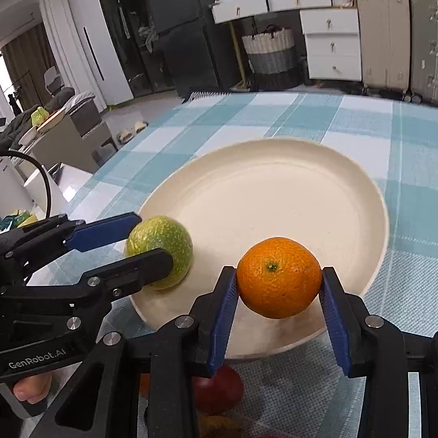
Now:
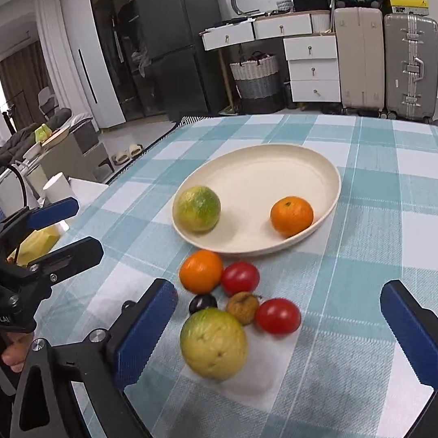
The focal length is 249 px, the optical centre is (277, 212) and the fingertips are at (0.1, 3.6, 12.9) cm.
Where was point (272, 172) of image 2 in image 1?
[277, 181]
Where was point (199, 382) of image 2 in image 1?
out of view
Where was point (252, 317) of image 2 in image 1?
out of view
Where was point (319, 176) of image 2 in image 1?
[349, 194]
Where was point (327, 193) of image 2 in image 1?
[362, 224]
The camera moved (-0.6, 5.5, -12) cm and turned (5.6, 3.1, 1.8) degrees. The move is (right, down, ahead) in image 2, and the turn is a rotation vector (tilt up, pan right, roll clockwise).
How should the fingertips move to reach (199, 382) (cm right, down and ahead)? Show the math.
Match in image 1: out of view, so can't triangulate
Depth ≈ 16.2 cm
Right of the camera ≈ -6.4 cm
Down from the camera ≈ 13.9 cm
Offset = (right, down, depth) − fingertips = (-6.4, 13.9, 16.2) − (0.1, 3.6, 12.9) = (-6.5, 10.3, 3.3) cm
Would closing now pinch that exact spot? no
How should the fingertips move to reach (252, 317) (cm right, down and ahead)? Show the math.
Match in image 1: out of view, so can't triangulate
Depth ≈ 19.0 cm
Right of the camera ≈ -2.1 cm
Down from the camera ≈ 8.5 cm
Offset = (right, down, depth) − fingertips = (-2.1, 8.5, 19.0) − (0.1, 3.6, 12.9) = (-2.2, 4.9, 6.1) cm
Would closing now pinch that exact spot? no
